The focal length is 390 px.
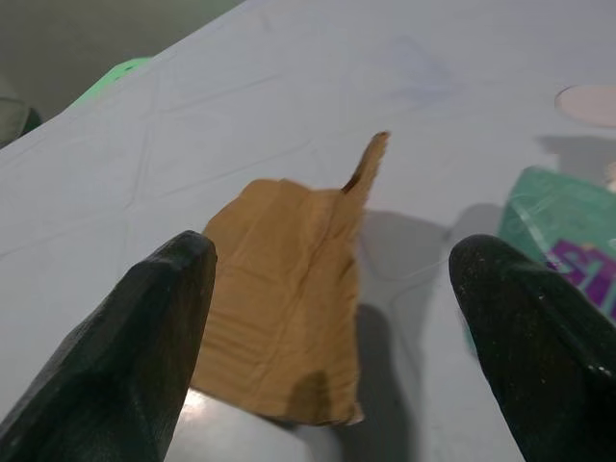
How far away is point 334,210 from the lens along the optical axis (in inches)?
7.48

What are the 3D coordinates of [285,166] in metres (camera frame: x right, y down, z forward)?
(-0.013, -0.035, 0.232)

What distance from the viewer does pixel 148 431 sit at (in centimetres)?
6.4

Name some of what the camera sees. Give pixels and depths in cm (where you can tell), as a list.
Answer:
- cardboard (290, 290): 16.4 cm
- green wrapper (548, 221)

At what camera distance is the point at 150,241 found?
0.207 m

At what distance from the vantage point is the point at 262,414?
13.6 centimetres

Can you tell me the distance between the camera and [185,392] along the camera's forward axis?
0.081m

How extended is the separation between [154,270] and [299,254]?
0.105m

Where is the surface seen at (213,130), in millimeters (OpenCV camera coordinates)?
(-66, -66, 274)

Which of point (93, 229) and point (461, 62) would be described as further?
point (461, 62)

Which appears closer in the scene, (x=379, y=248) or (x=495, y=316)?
(x=495, y=316)

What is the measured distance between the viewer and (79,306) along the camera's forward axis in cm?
18.5

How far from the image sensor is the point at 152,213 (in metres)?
0.222

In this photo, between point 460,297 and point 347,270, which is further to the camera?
point 347,270

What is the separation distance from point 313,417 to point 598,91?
24.9cm

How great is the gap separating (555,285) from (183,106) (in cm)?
29.5

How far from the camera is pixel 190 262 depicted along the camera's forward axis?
0.267ft

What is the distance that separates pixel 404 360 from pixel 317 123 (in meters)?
0.167
